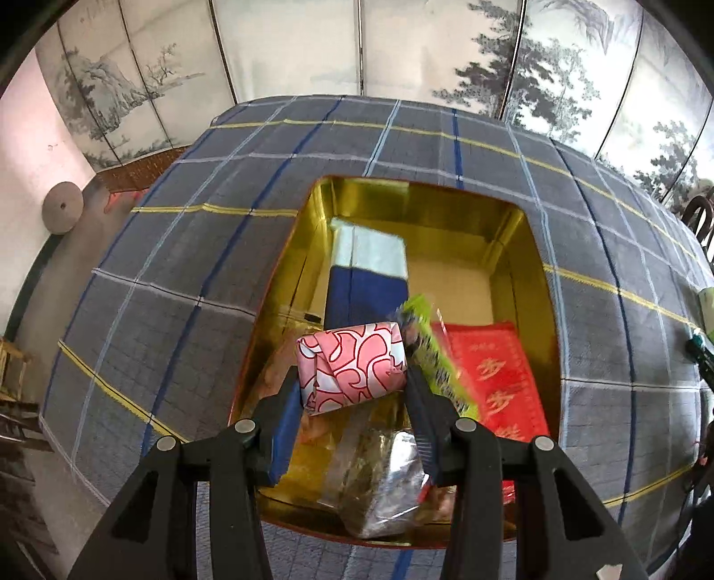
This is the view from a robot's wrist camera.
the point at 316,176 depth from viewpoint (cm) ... 28
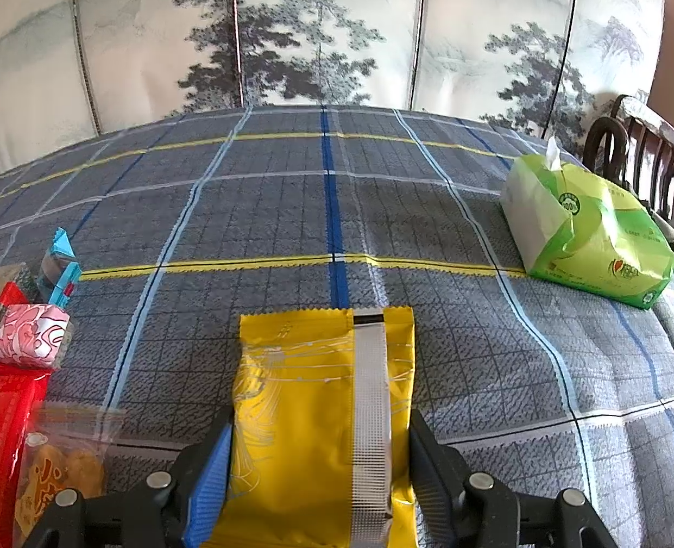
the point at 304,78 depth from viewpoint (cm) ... 81
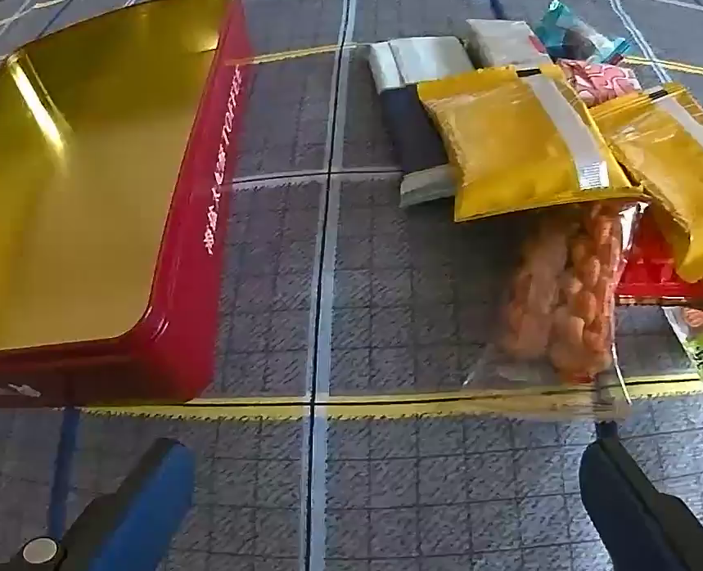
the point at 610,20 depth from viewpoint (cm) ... 30
